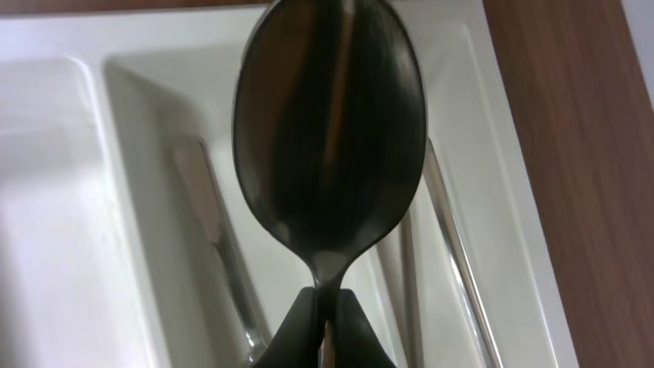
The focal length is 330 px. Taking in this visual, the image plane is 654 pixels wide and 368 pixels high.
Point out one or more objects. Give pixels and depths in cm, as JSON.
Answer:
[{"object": "knife", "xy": [221, 255], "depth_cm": 19.0}, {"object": "large dark metal spoon", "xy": [327, 133], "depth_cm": 8.3}]

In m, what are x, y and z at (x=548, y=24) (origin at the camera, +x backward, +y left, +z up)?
(-0.307, -0.209, 0.148)

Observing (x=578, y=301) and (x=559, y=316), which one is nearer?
(x=559, y=316)

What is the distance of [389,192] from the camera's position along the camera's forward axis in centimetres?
8.8

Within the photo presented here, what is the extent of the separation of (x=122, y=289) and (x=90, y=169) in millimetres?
66

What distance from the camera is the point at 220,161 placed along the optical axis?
19.7 centimetres

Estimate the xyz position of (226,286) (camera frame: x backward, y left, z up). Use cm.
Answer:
(-18.9, 5.6, -5.9)

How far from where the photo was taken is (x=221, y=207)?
19.4 centimetres

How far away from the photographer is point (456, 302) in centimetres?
23.1

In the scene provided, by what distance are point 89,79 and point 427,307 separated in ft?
0.756

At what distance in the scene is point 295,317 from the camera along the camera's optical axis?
2.91 inches

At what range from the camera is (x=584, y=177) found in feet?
0.962

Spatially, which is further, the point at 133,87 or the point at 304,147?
the point at 133,87

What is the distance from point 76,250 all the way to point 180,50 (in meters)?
0.115

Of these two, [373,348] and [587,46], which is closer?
[373,348]

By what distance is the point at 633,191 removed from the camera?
12.23 inches

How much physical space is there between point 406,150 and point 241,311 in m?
0.149

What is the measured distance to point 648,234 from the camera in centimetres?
30.9
